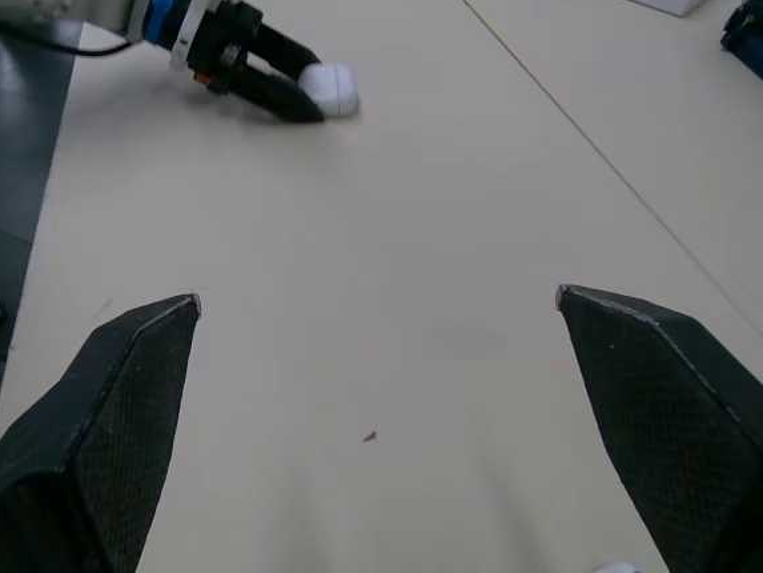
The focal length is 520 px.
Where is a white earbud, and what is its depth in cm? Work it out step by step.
Position in the image: (329, 83)
Edges: (304, 90), (356, 90)
Size in the image = 356 - 304 = 52 px
Real size ≈ 4.0 cm
Distance from the camera = focal length · real size / size in the image = 520 · 4.0 / 52 = 40.0 cm
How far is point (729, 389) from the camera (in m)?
0.063
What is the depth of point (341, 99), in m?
0.393
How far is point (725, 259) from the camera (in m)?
0.329
